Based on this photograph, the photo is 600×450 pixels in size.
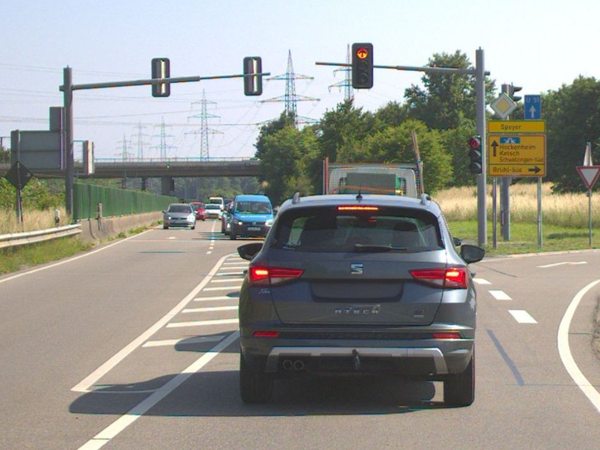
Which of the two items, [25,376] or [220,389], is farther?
[25,376]

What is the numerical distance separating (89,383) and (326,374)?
2.87 metres

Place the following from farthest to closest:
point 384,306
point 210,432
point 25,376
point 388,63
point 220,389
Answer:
1. point 388,63
2. point 25,376
3. point 220,389
4. point 384,306
5. point 210,432

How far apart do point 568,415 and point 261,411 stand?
7.38ft

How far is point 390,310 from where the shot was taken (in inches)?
626

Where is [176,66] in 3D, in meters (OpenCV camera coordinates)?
(-4.39, -5.61, 78.71)

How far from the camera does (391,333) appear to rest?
15.8 metres

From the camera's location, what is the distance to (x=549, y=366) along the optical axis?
2077 centimetres

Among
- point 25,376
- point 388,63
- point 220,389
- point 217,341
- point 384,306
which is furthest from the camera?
point 388,63

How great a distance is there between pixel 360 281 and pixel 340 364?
63 centimetres

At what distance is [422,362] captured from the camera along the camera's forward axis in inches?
626

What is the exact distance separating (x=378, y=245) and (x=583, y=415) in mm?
1962

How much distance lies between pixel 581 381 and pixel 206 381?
3.28 m

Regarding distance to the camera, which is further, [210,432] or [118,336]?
[118,336]

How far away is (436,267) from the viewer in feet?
52.3

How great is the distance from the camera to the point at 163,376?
19.3 m

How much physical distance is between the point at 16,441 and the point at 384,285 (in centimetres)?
323

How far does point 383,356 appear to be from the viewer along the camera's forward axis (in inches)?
620

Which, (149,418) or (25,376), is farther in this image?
(25,376)

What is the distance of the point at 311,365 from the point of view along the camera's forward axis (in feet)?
52.6

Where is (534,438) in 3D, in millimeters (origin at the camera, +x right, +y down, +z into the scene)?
(1550, 1396, 14430)

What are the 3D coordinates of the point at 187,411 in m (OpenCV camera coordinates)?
(-0.82, 1.35, 16.04)

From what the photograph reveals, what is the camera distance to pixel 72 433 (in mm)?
14537
